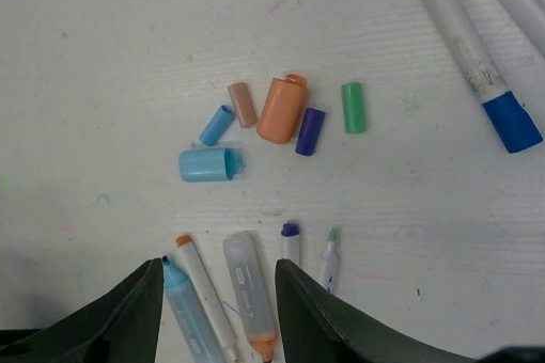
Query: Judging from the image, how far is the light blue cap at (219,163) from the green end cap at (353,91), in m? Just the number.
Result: 0.100
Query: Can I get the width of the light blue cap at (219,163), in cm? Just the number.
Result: 2.3
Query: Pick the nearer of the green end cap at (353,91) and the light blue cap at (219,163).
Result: green end cap
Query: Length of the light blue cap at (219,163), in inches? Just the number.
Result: 1.8
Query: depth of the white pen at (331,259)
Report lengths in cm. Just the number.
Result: 27.9
